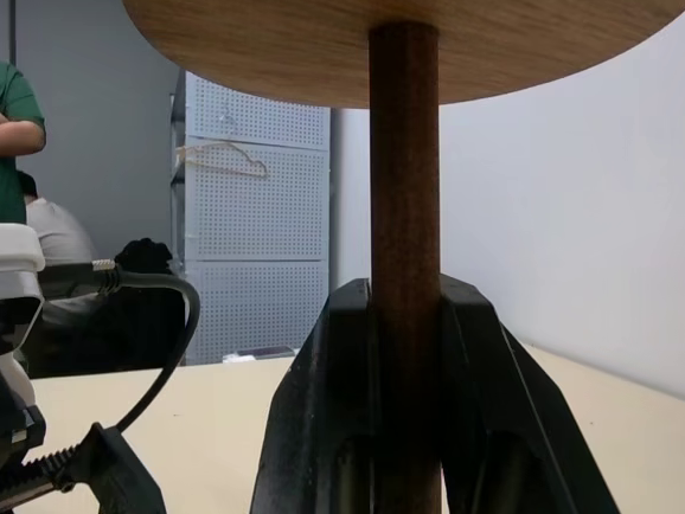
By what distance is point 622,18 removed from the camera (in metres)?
0.084

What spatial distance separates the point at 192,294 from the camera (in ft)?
0.816

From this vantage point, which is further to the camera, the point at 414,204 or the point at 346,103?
the point at 346,103

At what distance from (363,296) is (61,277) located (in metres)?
0.145

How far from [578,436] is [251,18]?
85 mm

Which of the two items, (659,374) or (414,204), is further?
(659,374)

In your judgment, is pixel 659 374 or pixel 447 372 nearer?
pixel 447 372

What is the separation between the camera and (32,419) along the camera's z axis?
0.172 metres

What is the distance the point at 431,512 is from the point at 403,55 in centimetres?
8.0

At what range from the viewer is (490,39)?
0.090 meters

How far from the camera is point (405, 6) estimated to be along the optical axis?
0.078m

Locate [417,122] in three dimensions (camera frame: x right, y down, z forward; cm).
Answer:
(1.3, -2.4, 8.1)

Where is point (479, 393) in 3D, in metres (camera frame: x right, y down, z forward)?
(0.018, 0.018, 0.061)

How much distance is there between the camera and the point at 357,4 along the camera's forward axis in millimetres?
78

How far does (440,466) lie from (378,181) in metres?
0.049

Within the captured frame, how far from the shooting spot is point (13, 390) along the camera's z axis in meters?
0.171

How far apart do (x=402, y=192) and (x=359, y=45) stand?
0.117ft

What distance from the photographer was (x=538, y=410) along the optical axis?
0.061 meters

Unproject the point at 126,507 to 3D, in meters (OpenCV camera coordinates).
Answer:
(-0.077, 0.089, 0.167)

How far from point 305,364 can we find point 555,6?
7.3cm

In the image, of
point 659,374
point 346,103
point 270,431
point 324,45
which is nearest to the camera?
point 270,431

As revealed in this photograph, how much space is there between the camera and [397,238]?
0.078 meters

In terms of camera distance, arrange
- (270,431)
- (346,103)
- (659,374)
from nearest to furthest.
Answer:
(270,431) < (346,103) < (659,374)
